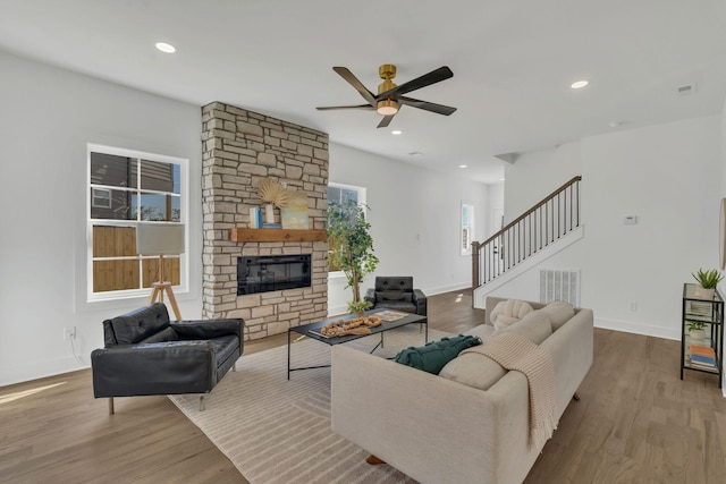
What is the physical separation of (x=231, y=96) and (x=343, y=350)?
3352 millimetres

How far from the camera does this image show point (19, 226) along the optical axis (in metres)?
3.16

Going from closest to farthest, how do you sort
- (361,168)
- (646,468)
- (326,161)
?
(646,468) → (326,161) → (361,168)

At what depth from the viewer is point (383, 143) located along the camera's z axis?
5.83 meters

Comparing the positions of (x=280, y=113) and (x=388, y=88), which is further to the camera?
(x=280, y=113)

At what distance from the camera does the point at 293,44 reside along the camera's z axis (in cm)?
283

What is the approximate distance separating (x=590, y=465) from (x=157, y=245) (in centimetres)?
388

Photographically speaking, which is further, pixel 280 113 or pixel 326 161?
pixel 326 161

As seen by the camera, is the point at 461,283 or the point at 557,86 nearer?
the point at 557,86

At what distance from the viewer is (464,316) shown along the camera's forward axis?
5832mm

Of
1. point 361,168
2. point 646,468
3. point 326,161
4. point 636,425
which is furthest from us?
point 361,168

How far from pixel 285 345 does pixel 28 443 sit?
2.37 m

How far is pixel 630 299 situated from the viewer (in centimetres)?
491

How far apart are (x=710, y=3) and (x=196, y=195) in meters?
4.93

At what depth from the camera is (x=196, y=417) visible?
256 cm

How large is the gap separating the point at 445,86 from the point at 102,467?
161 inches

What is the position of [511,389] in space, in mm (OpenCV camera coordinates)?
(623, 620, 1443)

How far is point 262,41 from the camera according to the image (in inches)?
110

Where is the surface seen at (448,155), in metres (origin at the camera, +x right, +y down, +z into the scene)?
(1.66, -1.67, 6.64)

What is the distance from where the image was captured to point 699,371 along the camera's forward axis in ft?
10.6

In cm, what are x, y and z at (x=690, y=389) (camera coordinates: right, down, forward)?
(290, 131, 304)

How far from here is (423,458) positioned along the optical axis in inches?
61.9

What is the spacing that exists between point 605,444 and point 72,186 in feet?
16.4
